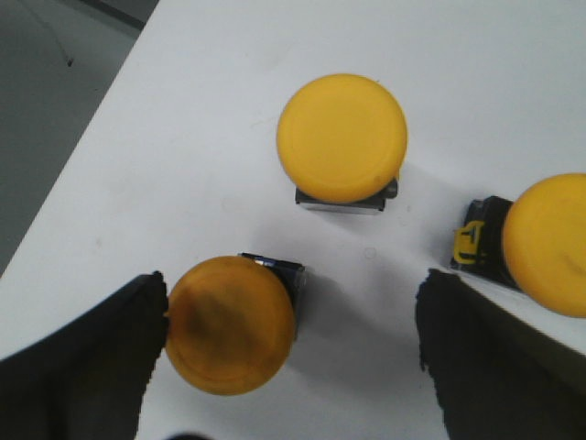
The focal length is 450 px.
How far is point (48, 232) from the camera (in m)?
0.22
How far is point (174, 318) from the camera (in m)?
0.13
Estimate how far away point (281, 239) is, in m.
0.20
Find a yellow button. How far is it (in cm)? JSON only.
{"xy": [342, 127], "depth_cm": 13.1}
